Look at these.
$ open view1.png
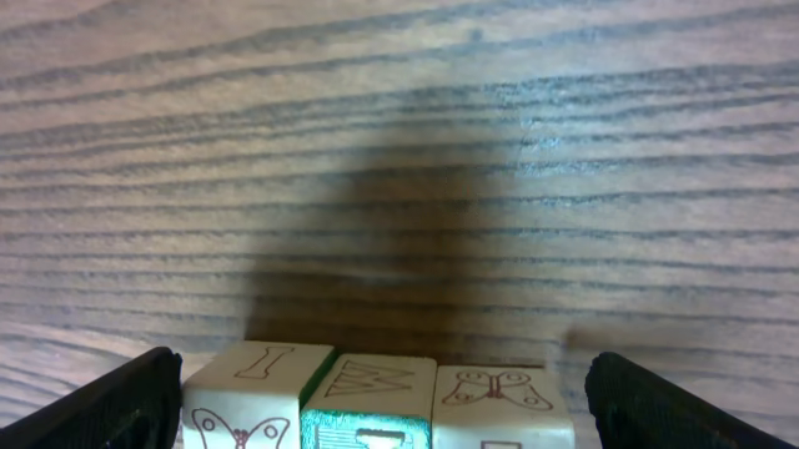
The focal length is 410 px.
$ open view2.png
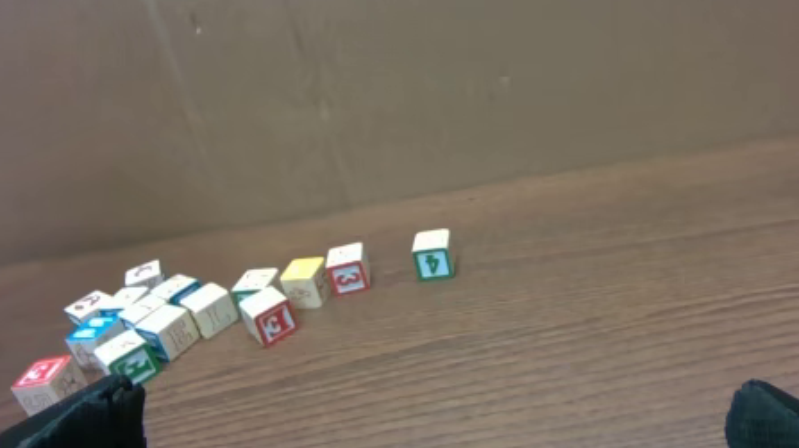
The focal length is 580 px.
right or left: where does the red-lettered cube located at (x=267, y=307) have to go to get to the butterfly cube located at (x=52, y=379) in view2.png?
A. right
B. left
B. left

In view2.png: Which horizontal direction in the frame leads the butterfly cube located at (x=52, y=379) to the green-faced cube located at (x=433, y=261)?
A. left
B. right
B. right

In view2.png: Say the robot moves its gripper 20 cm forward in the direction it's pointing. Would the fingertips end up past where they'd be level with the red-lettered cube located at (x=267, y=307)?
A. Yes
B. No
B. No

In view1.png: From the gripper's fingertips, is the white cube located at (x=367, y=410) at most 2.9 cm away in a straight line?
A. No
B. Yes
B. Yes

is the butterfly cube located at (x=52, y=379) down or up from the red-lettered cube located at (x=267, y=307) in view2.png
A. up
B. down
B. down

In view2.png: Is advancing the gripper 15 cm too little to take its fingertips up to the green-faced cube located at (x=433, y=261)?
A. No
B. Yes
B. Yes

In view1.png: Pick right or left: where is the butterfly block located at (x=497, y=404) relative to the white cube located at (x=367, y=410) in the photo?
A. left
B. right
B. right

